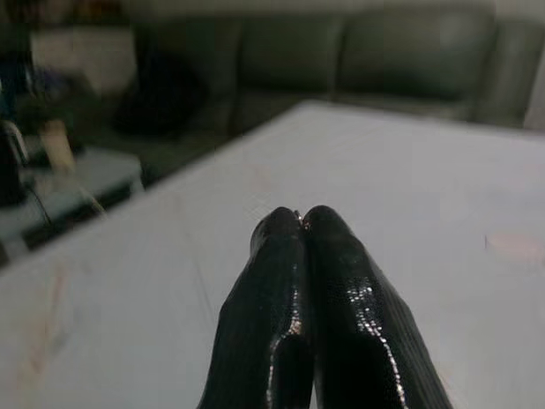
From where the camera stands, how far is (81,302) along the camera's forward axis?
0.276m

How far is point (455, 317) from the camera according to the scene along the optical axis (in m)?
0.259

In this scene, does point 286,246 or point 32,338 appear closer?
point 286,246

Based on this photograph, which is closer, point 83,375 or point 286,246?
point 286,246

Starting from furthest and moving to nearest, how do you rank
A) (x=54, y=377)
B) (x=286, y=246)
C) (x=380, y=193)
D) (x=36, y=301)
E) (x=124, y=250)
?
(x=380, y=193) > (x=124, y=250) > (x=36, y=301) > (x=54, y=377) > (x=286, y=246)

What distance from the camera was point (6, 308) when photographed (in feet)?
0.889

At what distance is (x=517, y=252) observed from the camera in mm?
327

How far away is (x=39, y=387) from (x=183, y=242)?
0.520 ft

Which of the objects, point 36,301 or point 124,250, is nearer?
point 36,301

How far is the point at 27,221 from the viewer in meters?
0.961

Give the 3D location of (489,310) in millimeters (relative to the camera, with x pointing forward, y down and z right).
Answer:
(265, 78, 160)

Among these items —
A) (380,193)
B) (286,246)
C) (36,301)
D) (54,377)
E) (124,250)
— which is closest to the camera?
(286,246)

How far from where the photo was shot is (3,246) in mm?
943

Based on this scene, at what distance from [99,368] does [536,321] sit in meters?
0.298

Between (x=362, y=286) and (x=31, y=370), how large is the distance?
0.817 ft

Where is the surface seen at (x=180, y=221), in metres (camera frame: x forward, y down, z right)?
(0.380, 0.018, -0.097)

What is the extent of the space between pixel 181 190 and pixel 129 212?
0.069m

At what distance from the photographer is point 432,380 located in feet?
0.191

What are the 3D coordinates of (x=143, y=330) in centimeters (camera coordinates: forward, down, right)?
(25.2, 8.8, -9.1)

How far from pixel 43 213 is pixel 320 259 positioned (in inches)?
44.11

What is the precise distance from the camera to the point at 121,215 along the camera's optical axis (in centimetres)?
39.2

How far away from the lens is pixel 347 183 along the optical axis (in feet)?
1.488

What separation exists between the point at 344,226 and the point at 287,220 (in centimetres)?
1.4
